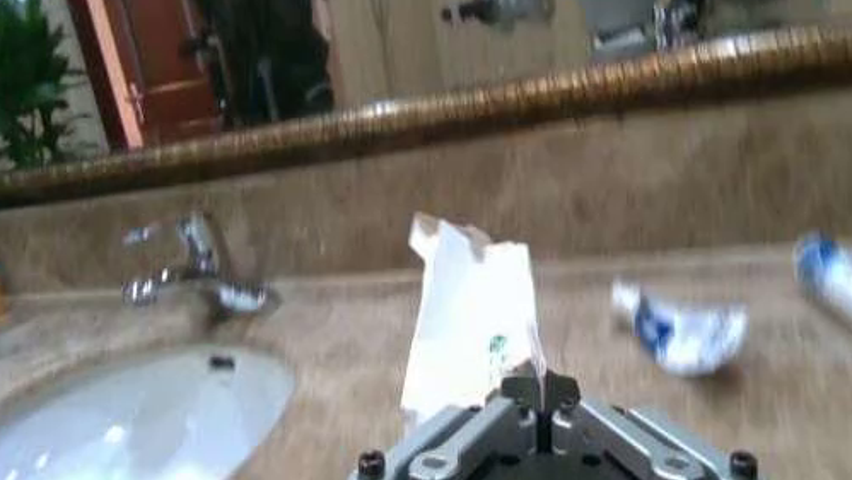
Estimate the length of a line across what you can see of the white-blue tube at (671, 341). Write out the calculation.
Actual size ≈ 5.5 cm
Opposite edges: (666, 369), (679, 307)
Size in the image = √((679 − 666)² + (369 − 307)²) = 63 px
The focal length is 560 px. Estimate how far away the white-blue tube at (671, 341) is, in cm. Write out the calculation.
Depth = focal length × actual size ÷ size in the image = 560 × 5.5 ÷ 63 = 48.9 cm
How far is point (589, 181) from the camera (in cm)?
65.6
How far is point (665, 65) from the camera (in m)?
0.59
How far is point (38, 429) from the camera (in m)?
0.68
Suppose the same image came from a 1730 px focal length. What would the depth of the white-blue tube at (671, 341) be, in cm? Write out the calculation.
Depth = focal length × actual size ÷ size in the image = 1730 × 5.5 ÷ 63 = 151.0 cm
